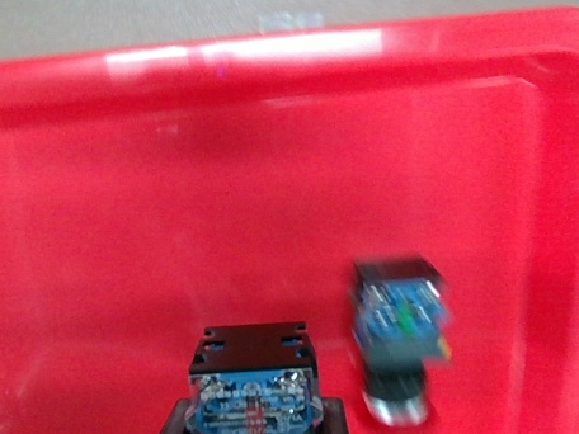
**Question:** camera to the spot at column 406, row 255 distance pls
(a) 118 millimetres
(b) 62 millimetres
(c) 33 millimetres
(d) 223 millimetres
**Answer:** d

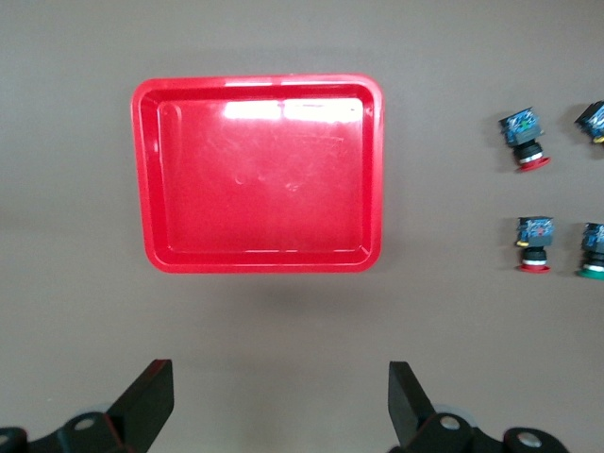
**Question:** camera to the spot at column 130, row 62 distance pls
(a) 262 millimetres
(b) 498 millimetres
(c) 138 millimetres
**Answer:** b

